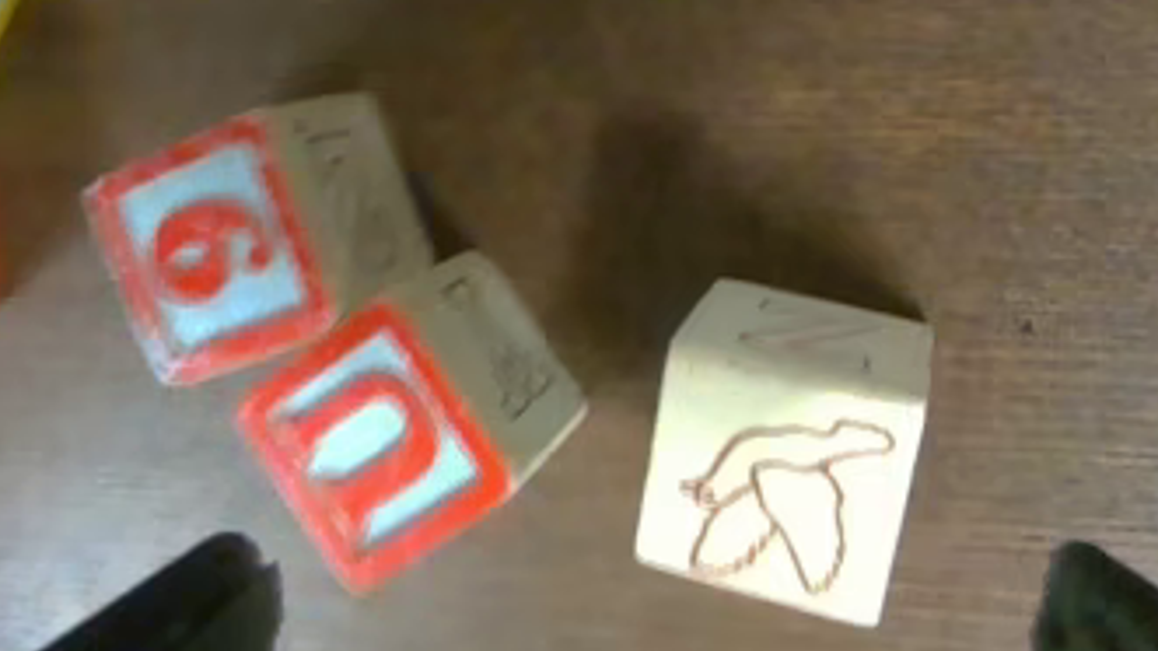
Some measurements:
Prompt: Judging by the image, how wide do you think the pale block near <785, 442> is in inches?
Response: 1.2

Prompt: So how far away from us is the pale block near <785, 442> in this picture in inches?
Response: 5.2

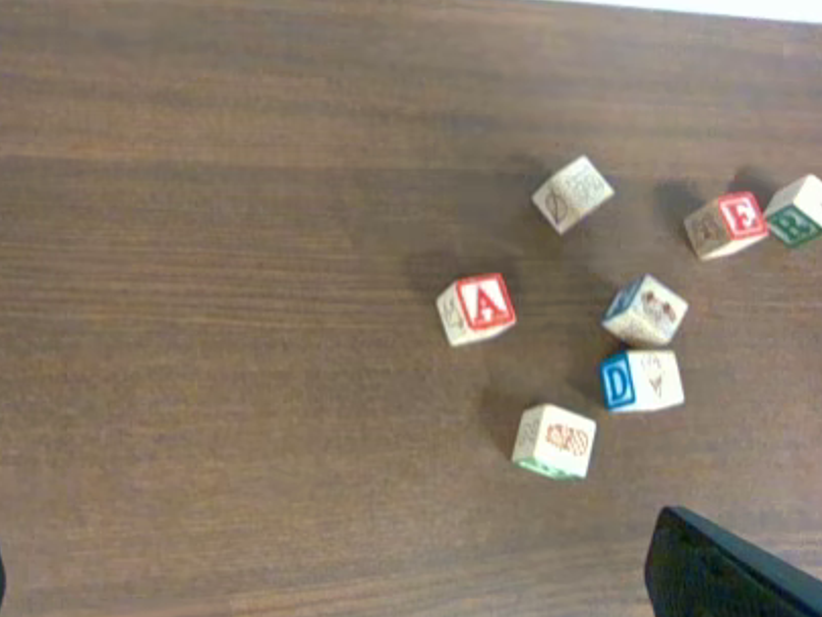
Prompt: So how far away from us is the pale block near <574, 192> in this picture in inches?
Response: 15.9

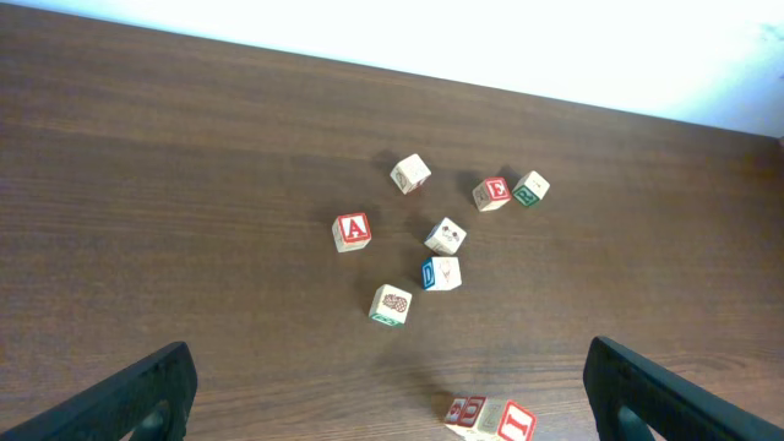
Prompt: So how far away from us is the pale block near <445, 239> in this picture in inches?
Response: 17.2

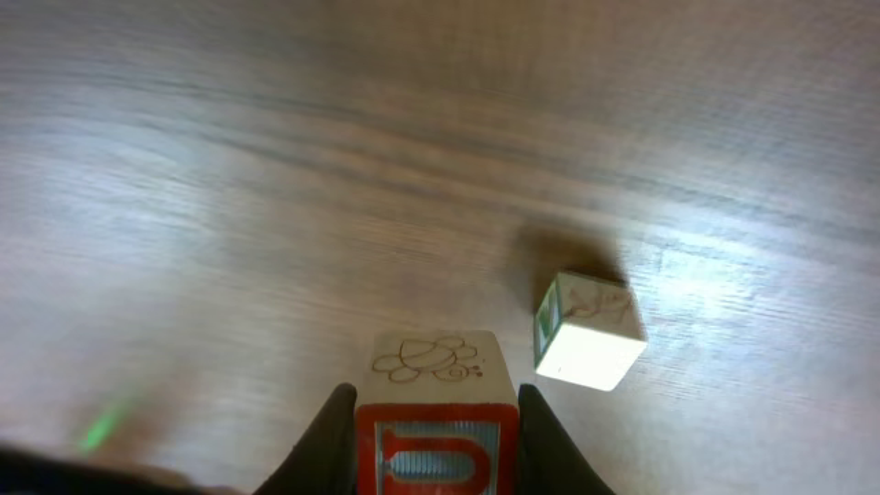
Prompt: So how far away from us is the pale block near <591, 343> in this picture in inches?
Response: 6.2

